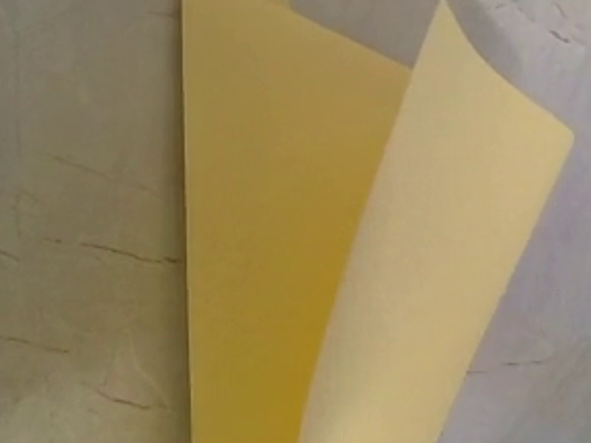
<question>the camera and the point at x=195, y=175 less than 10 inches apart?</question>
<answer>Yes</answer>
<question>I'd like the distance from the camera to the point at x=366, y=74. Answer in inches.</question>
<answer>The depth is 5.2 inches.</answer>
<question>Find the distance between the point at x=175, y=419 and the camera. Answer in inches.</question>
<answer>Somewhere near 5.1 inches.</answer>
<question>farther from camera: the point at x=19, y=54 than the point at x=230, y=136?</question>
<answer>No</answer>
